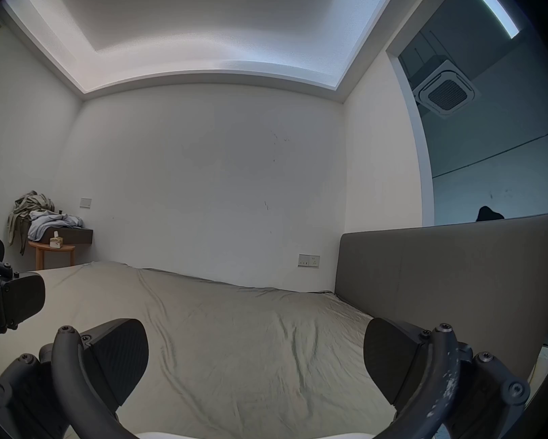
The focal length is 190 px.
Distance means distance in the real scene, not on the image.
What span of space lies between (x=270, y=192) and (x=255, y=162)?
28.2 cm

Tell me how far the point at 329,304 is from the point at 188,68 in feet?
8.07

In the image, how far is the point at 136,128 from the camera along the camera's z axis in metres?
1.42

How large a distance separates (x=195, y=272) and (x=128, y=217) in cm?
78.2

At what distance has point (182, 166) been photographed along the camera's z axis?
4.776 feet

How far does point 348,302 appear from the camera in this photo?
3.914ft

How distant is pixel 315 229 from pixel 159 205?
1310 mm

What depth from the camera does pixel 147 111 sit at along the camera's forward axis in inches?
57.11

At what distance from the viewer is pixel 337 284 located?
142.2 cm

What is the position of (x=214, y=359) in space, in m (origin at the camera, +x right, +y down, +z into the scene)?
(-0.169, 0.417, 0.450)

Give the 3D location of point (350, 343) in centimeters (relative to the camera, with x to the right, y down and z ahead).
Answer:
(31.8, 49.0, 63.1)

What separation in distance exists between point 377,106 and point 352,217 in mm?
896

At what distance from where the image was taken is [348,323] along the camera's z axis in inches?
33.40

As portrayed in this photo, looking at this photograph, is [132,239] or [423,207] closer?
[423,207]

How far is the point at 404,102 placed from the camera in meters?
0.86

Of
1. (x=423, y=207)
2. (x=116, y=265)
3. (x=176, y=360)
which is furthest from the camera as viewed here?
(x=116, y=265)

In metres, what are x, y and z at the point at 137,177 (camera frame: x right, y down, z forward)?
(-1.203, -0.385, 1.389)

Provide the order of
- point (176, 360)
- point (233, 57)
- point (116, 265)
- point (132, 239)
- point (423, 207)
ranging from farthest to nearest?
point (233, 57), point (132, 239), point (116, 265), point (423, 207), point (176, 360)

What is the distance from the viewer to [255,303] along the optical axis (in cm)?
104.3

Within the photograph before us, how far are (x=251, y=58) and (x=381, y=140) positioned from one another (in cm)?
152.8

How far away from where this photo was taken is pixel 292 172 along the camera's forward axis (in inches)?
62.03

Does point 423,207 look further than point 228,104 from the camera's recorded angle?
No
